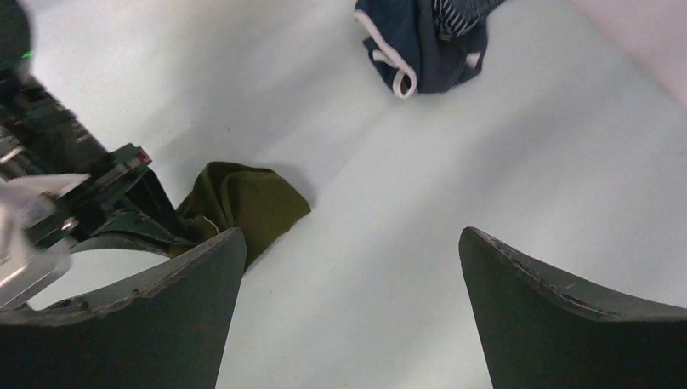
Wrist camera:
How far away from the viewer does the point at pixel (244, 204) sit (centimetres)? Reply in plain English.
About 36.4cm from the camera.
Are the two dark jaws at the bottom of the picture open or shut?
Open, spread wide apart
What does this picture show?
A white surface with an olive-coloured cloth and a navy cloth on it, seen past two dark gripper jaws, with another black and white mechanical device at the left.
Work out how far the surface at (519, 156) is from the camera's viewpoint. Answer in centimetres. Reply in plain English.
41.3cm or so.
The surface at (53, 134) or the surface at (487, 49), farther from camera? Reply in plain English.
The surface at (487, 49).
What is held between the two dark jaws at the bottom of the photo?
Nothing, the space between them is empty
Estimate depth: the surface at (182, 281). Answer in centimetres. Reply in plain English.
It's 9.6cm away.
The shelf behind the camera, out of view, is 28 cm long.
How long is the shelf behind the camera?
28 cm
